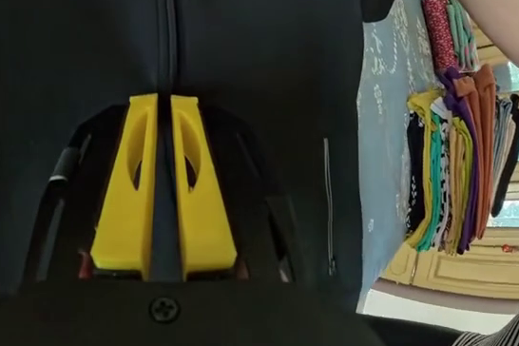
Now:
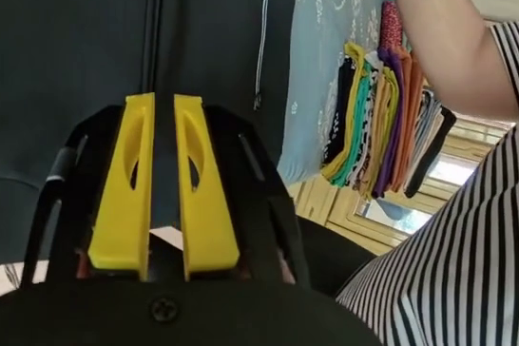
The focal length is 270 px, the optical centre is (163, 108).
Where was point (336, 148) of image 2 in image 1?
[418, 216]
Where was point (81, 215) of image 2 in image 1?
on the gripper
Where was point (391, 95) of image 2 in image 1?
[465, 148]
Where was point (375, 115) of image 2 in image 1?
[452, 172]
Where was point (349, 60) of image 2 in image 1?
[415, 115]
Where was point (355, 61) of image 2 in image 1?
[422, 117]
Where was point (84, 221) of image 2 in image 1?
on the gripper
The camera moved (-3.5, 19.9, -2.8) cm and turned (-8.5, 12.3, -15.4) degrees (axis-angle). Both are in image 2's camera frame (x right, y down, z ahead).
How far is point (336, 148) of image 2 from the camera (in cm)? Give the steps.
Same point in image 1: (418, 216)
Lens distortion: too large to triangulate
Depth by eye ≈ 57.7 cm
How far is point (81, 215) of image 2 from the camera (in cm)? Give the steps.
Same point in image 1: it moves with the camera, so can't triangulate
Depth by eye ≈ 7.2 cm
